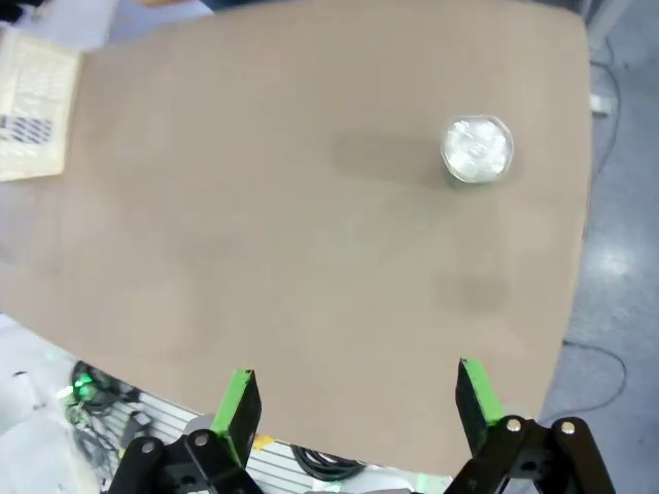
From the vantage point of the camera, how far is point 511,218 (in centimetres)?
34.5

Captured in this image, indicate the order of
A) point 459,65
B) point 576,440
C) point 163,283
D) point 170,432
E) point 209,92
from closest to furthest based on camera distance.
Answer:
point 576,440
point 459,65
point 209,92
point 163,283
point 170,432

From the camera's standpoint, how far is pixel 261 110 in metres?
0.41

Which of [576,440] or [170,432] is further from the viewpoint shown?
[170,432]

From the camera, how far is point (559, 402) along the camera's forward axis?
114.9cm

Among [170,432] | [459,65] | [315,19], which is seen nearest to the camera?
[459,65]

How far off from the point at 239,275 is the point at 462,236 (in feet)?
0.86

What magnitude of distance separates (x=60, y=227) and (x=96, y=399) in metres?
0.42

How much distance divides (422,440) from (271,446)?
31.6 cm

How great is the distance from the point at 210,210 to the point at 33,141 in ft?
1.25

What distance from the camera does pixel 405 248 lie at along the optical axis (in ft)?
1.25

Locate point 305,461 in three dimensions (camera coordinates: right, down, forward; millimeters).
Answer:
(-48, 333, 544)

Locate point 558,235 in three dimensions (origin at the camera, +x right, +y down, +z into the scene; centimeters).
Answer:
(22.7, -2.2, 33.1)

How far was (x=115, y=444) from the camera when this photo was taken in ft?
2.38

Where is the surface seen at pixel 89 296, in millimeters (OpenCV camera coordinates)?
(-421, 68, 541)

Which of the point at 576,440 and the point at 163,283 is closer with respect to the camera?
the point at 576,440

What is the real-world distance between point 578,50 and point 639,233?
3.468 feet

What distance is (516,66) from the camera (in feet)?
1.05

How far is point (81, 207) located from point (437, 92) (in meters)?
0.57

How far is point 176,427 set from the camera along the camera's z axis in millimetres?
672

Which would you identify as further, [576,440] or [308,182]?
[308,182]

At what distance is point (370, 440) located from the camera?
42.3cm

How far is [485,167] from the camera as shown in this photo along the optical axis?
24.3 cm
